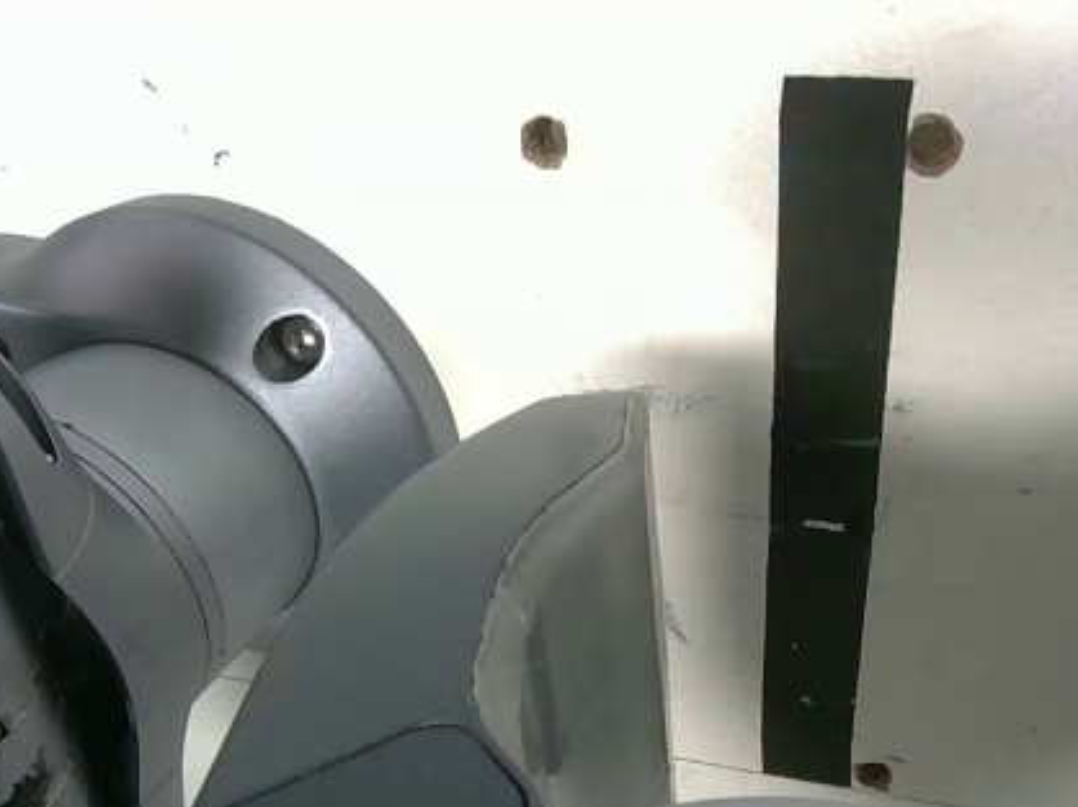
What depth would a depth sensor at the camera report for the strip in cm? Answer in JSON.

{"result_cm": 18.3}

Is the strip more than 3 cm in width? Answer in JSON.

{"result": false}

